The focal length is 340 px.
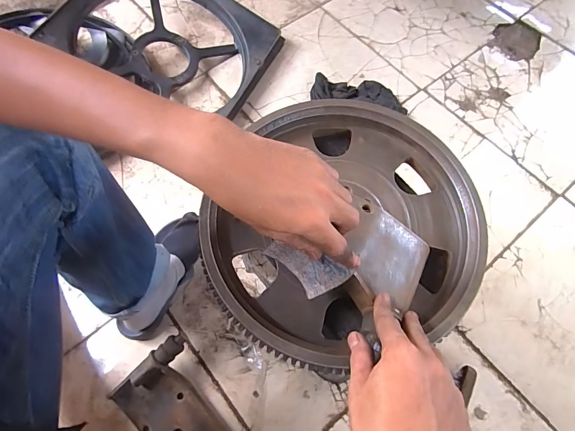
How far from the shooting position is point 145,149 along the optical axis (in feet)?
0.747

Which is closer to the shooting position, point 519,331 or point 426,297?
point 426,297

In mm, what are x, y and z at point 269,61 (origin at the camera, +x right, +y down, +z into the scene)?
(-46, -399, 895)

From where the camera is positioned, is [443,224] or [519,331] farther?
[519,331]

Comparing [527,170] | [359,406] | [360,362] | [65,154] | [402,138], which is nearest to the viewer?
[359,406]

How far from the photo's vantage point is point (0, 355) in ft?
1.040

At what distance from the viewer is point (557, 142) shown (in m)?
0.813

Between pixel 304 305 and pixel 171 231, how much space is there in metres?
0.422

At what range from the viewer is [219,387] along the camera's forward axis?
62.4 cm

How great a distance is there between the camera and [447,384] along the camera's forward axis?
227 millimetres

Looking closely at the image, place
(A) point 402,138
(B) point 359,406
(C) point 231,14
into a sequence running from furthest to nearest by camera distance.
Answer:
(C) point 231,14 → (A) point 402,138 → (B) point 359,406

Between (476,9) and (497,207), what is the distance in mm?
638

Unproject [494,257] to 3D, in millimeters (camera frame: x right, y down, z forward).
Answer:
(428, 87, 712)

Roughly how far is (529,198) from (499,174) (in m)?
0.080

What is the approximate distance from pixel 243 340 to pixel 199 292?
12.8 centimetres

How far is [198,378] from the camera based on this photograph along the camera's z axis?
0.625 m

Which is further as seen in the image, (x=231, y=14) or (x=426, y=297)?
(x=231, y=14)

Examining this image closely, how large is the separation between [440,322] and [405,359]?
0.128 m

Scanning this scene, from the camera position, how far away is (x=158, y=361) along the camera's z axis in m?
0.583

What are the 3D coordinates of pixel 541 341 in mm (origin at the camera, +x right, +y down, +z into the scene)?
(475, 235, 643)

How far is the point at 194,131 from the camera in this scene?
23.0cm

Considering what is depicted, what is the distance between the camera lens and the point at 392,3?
3.346 feet

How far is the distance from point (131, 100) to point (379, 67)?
83.3 cm
